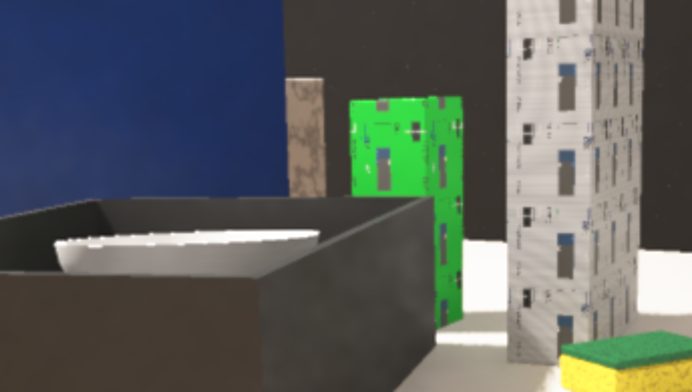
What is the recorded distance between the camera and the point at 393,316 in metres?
0.757

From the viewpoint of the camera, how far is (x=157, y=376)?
1.720ft

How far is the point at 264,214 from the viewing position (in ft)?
3.023

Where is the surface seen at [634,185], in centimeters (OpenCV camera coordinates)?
(23.7, -0.7, 95.0)

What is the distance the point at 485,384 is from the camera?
2.543ft

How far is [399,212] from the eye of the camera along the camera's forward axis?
774 mm

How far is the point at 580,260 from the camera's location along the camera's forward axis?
0.809 meters

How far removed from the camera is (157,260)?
0.697 metres

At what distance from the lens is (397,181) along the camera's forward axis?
37.31 inches

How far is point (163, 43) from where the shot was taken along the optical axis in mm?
1512
